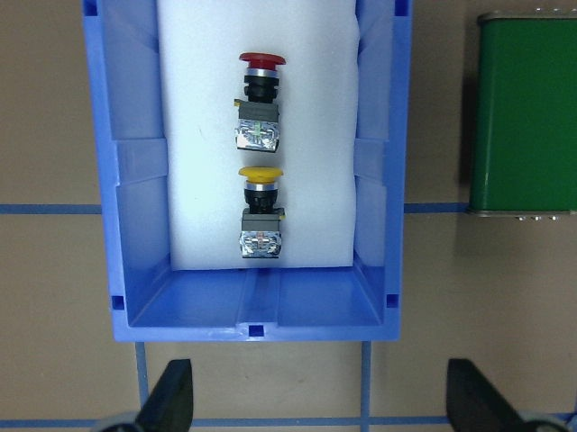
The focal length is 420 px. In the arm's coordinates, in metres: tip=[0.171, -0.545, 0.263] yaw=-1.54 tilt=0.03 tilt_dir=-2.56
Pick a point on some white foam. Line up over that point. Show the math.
White foam: at (205, 33)
Where the gripper would land: (301, 244)
Offset right in the image ≈ -0.079 m
Offset up in the image ≈ 0.187 m
Image right, in the arm's axes = (cos(yaw), sin(yaw)) = (cos(-1.54), sin(-1.54)) = (0.031, -1.000)
Image up, in the arm's axes = (-sin(yaw), cos(yaw)) = (1.000, 0.031)
Move = offset right * image right + offset up * image up = -0.079 * (0.031, -1.000) + 0.187 * (1.000, 0.031) = (0.185, 0.085) m
New position = tip + move = (0.171, -0.545) + (0.185, 0.085) = (0.356, -0.460) m
Length of the move = sqrt(0.185^2 + 0.085^2) = 0.204 m
Lined up before moving (within 0.02 m)? 0.204 >= 0.02, so no
